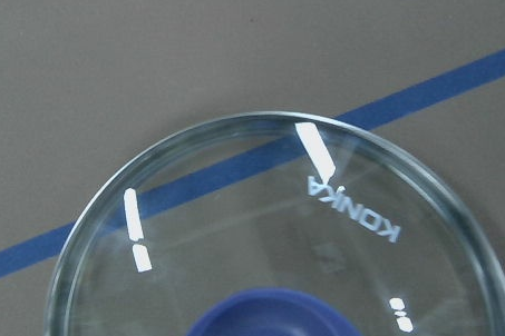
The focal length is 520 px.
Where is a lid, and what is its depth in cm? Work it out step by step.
Pixel: (260, 239)
Edges: (65, 245), (488, 245)
Size in the image = 488 − 65 = 423 px
Real size ≈ 16.6 cm
Depth = focal length × real size ÷ size in the image = 520 × 16.6 ÷ 423 = 20.4 cm
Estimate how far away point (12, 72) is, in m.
0.222
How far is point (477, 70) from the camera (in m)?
0.209
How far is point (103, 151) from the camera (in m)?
0.216
